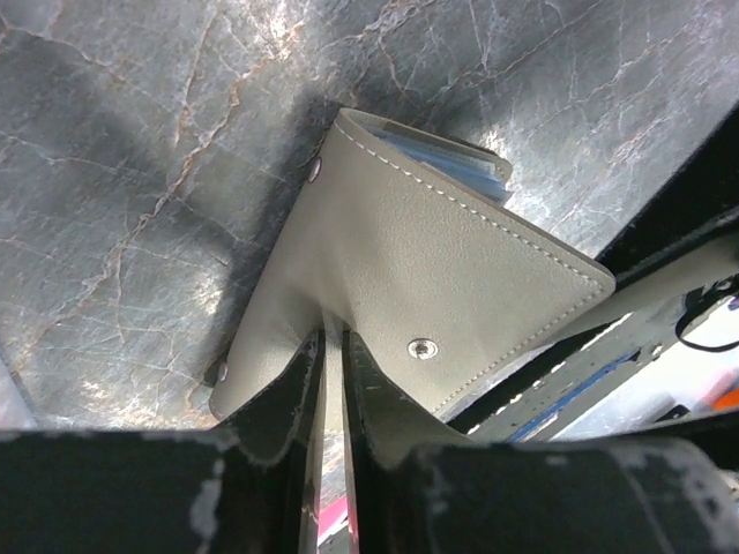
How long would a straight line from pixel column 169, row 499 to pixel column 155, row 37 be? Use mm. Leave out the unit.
93
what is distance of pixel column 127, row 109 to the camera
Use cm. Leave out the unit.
10.0
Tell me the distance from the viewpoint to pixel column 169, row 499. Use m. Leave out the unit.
0.030
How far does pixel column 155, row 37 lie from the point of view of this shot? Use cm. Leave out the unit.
9.5
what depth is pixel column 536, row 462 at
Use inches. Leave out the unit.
1.3
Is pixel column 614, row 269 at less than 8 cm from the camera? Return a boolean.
false
